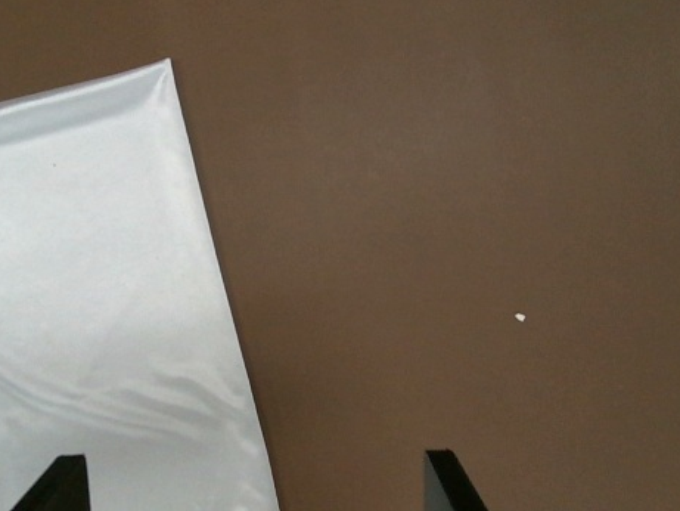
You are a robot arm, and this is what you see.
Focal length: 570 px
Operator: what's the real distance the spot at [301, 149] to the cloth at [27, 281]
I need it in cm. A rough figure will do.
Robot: Approx. 33 centimetres
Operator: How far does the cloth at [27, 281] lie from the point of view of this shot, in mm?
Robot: Approx. 593 millimetres
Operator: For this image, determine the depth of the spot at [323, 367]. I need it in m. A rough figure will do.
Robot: Approx. 0.62 metres
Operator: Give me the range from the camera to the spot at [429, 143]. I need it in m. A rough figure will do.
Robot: Approx. 0.61 metres
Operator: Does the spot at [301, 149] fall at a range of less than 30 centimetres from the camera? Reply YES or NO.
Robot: NO
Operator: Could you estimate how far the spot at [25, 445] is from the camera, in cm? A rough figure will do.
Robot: Approx. 60 centimetres
